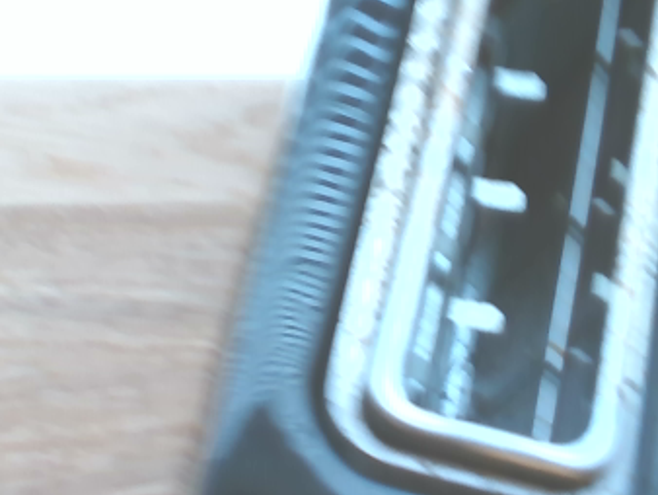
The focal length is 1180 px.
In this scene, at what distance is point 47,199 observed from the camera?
336 mm

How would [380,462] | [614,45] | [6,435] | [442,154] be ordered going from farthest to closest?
[6,435], [614,45], [442,154], [380,462]

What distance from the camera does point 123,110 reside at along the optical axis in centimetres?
35.2

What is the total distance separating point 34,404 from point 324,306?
0.161 meters

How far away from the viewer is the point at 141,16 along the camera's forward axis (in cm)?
36.8

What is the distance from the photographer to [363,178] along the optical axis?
0.187 meters

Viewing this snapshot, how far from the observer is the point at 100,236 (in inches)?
13.19

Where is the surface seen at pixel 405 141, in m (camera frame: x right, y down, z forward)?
(0.012, -0.017, 0.192)

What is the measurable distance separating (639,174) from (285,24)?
0.197 meters

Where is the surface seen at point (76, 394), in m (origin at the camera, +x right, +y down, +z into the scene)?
(-0.069, 0.040, 0.317)

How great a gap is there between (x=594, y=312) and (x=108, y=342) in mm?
167

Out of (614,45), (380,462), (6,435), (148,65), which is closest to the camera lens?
(380,462)

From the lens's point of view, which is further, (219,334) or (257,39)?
(257,39)

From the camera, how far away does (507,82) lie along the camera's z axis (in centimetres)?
25.6

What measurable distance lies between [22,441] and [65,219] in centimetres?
6.5

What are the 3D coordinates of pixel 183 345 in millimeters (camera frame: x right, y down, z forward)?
(-40, 28, 328)

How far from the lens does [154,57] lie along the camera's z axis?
14.23 inches

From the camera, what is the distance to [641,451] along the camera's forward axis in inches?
7.04

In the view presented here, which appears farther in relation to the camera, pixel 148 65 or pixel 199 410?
pixel 148 65

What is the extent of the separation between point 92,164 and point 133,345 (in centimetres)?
5.7

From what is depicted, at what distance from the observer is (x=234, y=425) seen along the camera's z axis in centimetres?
16.8

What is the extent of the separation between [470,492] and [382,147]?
5.6 centimetres

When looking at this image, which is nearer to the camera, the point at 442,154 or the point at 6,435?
the point at 442,154
